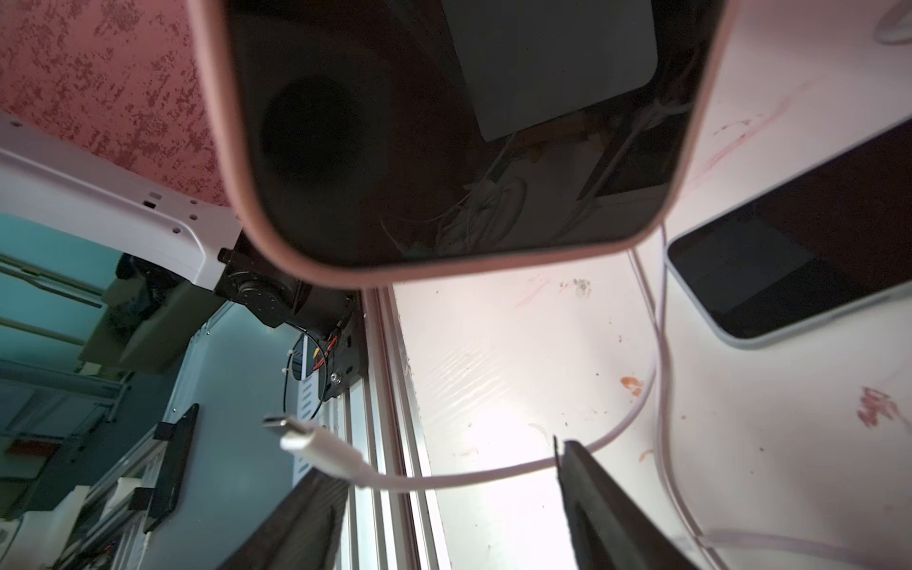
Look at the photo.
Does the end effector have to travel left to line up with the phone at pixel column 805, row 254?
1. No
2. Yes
1. No
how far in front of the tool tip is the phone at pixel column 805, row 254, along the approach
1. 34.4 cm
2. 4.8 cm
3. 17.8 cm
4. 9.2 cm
4. 9.2 cm
